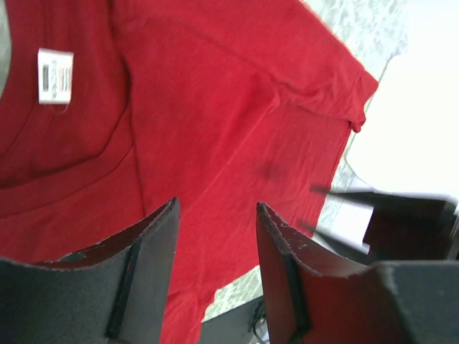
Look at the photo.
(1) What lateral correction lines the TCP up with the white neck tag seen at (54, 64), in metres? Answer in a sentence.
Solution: To line the gripper up with the white neck tag seen at (54, 64), it needs to move 0.087 metres to the left.
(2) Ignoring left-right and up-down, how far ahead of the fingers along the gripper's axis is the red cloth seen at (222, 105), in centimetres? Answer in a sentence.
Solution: The forward distance from the fingertips along the approach axis to the red cloth seen at (222, 105) is 13.9 centimetres.
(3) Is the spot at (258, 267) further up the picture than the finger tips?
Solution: No.
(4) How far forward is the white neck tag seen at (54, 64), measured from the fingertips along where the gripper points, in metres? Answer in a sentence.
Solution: Measured along the approach axis, the fingertips are short of the white neck tag seen at (54, 64) by 0.056 metres.
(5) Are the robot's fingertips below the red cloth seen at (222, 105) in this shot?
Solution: Yes.
